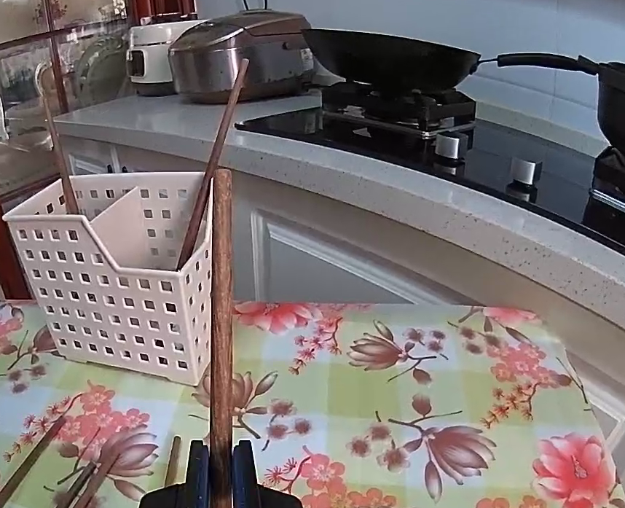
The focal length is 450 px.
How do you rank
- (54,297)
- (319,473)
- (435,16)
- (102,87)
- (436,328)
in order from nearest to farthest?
(319,473) < (54,297) < (436,328) < (435,16) < (102,87)

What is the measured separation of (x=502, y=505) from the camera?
244 millimetres

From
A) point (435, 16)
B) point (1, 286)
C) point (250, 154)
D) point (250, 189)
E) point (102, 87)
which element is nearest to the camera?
point (250, 154)

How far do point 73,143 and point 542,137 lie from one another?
111.6cm

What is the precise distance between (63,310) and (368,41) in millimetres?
548

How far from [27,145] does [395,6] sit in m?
1.155

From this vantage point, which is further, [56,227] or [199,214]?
[199,214]

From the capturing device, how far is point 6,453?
0.250 m

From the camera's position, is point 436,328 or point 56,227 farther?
point 436,328

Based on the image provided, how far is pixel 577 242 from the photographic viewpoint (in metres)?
0.386

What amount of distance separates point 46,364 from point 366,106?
0.614m

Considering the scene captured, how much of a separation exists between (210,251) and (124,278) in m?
0.067

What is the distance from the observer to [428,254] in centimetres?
49.8

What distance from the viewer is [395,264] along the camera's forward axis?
546mm

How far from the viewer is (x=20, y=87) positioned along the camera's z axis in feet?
3.722

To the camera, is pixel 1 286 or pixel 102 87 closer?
pixel 1 286

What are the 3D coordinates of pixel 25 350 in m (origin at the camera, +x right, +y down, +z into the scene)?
(-0.270, 0.084, 0.354)

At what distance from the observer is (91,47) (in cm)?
129.7

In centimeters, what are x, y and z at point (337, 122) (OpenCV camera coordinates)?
(4.8, -22.0, 73.0)

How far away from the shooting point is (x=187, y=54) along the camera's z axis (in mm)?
910

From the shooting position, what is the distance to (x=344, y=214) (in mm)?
560

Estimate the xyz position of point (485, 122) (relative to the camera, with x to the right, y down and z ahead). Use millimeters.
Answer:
(359, -279, 848)

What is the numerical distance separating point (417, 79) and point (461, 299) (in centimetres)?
35.3
